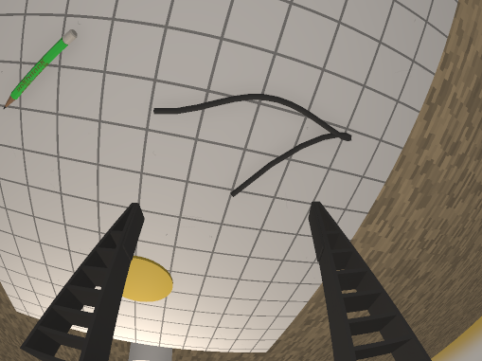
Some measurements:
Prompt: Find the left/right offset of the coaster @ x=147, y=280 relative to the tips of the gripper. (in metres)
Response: 0.107m to the left.

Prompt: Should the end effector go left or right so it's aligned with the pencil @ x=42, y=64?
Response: Left, no doubt.

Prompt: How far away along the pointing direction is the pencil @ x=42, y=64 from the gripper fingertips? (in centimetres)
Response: I'd say 9.9cm.

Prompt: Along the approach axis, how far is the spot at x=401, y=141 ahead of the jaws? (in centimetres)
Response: Looks like 12.9cm.

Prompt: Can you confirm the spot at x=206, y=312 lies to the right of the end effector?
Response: no

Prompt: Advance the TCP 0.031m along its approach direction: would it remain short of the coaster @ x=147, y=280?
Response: yes

